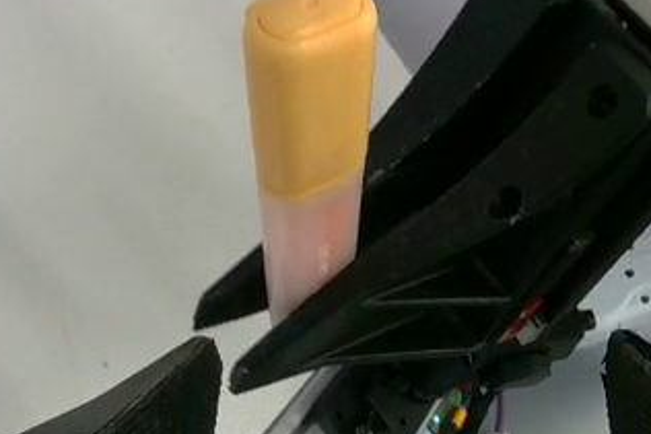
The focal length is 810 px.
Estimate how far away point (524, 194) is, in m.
0.193
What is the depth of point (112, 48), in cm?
50.6
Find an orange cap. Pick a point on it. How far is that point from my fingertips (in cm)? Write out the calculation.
Where the fingertips would meet: at (406, 351), depth ≈ 14.9 cm
Orange cap: at (310, 35), depth ≈ 13.3 cm
Ahead = object depth - fingertip depth = 13.3 - 14.9 = -1.6 cm
Right of the fingertips ≈ -1.6 cm
Down from the fingertips ≈ -5.4 cm
Straight-line distance = sqrt(ahead^2 + right^2 + down^2) = sqrt((-1.6)^2 + (-1.6)^2 + (-5.4)^2) = 5.9 cm
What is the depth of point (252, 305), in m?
0.215
